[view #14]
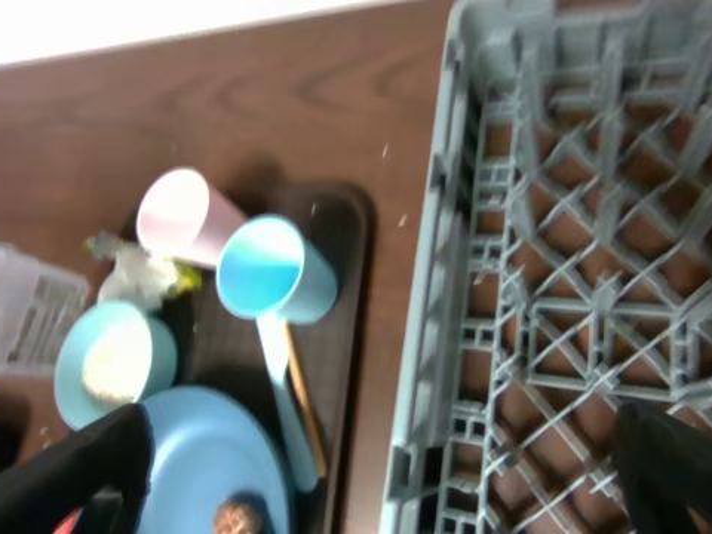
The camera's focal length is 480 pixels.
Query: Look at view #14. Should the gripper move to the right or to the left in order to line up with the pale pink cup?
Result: Left.
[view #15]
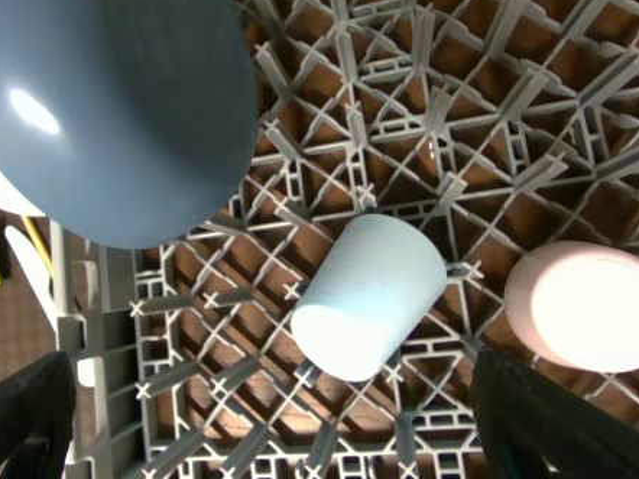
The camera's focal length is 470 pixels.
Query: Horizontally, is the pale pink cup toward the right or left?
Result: Right.
